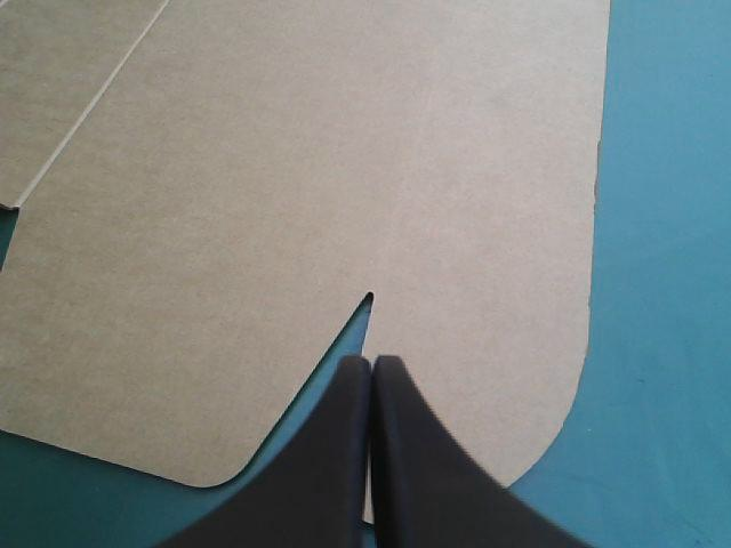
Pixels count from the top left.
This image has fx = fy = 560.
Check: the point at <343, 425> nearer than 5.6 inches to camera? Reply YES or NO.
YES.
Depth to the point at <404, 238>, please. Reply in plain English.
Around 11.1 inches.
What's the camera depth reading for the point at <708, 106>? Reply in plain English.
Somewhere near 13.4 inches.
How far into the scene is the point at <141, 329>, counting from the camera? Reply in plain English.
Looks like 9.9 inches.
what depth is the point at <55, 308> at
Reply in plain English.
I'd estimate 10.0 inches.
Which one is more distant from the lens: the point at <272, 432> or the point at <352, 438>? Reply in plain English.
The more distant is the point at <272, 432>.
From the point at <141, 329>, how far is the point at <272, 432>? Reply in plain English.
Roughly 3.0 inches in a straight line.
